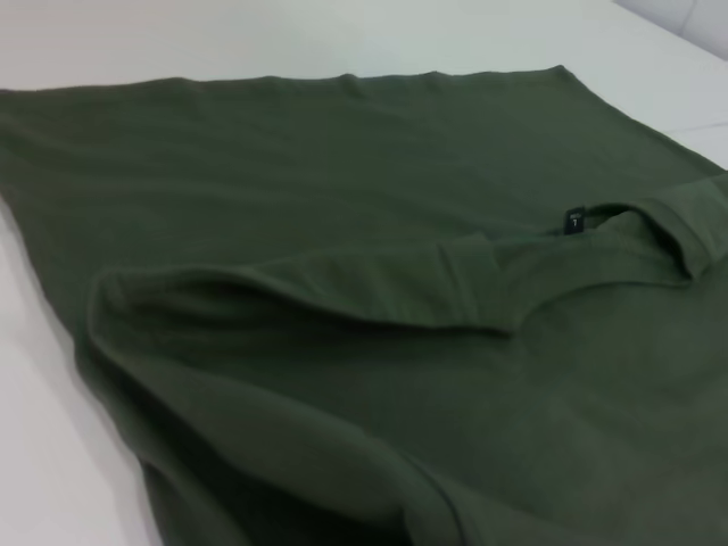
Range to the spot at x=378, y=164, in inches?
About 17.8 in.
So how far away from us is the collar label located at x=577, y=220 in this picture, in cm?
45.0 cm from the camera.
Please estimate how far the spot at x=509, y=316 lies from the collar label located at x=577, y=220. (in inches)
My estimate is 5.0 in.
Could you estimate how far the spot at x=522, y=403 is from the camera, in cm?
Roughly 30.8 cm.
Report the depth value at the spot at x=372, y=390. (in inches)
It's 11.6 in away.
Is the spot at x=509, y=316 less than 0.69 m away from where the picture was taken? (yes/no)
Yes.
